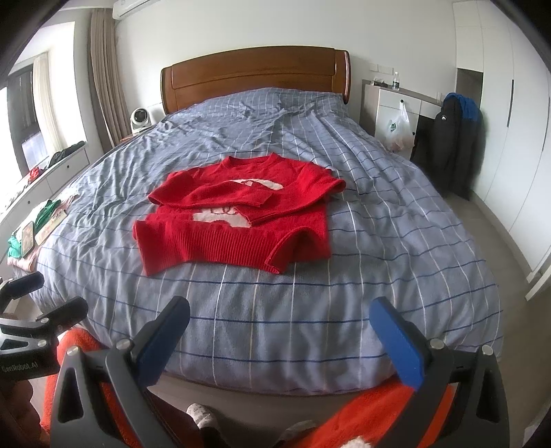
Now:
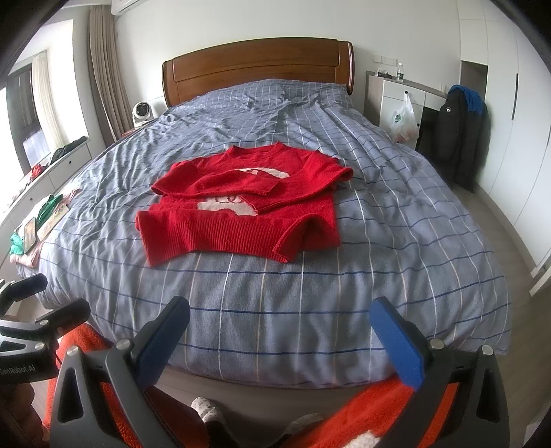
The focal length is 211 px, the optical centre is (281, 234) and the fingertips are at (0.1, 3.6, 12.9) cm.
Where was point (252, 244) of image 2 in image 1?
[245, 255]
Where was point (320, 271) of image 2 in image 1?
[311, 282]
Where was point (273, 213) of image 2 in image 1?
[266, 225]
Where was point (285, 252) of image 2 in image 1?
[277, 263]
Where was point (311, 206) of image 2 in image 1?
[303, 218]
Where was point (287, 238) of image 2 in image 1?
[279, 250]
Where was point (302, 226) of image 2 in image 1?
[294, 238]
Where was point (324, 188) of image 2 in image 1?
[317, 200]
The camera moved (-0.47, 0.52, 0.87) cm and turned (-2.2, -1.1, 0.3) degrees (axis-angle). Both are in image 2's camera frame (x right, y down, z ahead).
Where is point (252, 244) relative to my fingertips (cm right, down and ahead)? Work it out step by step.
Match in image 1: (245, 255)
Lens distortion: small
With the camera's turn undone = (245, 255) rotated by (2.2, 1.1, -0.3) degrees = (249, 247)
Shift in x = 249 - 252 = -3 px, too small to triangulate
Depth ≈ 26.4 cm
Right of the camera = (x - centre x) × depth / focal length = (252 - 281) × 26.4 / 211 = -3.6 cm
Down from the camera = (y - centre y) × depth / focal length = (244 - 234) × 26.4 / 211 = 1.3 cm
Offset = (right, down, depth) - fingertips = (-3.6, 1.3, 26.4) - (0.1, 3.6, 12.9) = (-3.7, -2.3, 13.5) cm
Is that point where the fingertips would close? no
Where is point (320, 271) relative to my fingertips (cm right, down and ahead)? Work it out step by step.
Match in image 1: (311, 282)
Lens distortion: small
With the camera's turn undone = (311, 282) rotated by (2.2, 1.1, -0.3) degrees = (315, 274)
Shift in x = 315 - 320 = -5 px, too small to triangulate
Depth ≈ 24.9 cm
Right of the camera ≈ 4.8 cm
Down from the camera ≈ 4.5 cm
Offset = (right, down, depth) - fingertips = (4.8, 4.5, 24.9) - (0.1, 3.6, 12.9) = (4.7, 0.9, 12.0) cm
Is that point where the fingertips would close? no
